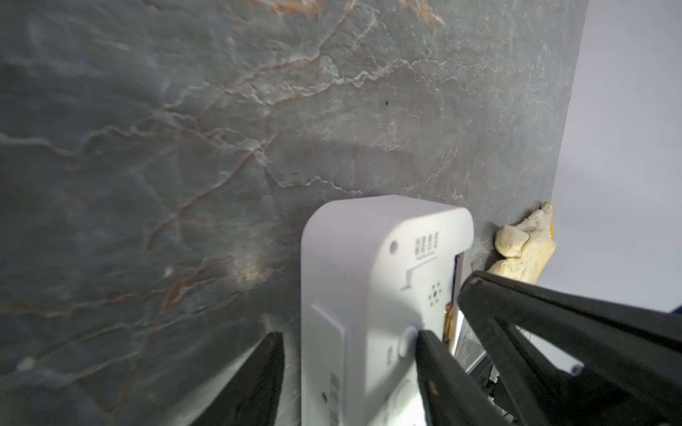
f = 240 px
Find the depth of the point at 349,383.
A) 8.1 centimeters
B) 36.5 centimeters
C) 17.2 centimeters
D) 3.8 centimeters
A)
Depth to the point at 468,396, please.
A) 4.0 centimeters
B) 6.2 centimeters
B)
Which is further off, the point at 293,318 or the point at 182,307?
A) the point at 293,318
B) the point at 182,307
A)
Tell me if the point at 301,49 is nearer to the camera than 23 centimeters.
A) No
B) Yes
B)
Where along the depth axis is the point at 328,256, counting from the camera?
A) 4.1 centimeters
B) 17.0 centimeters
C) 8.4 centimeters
C)
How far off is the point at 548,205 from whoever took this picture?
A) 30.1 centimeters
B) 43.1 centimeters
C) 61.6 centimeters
B)
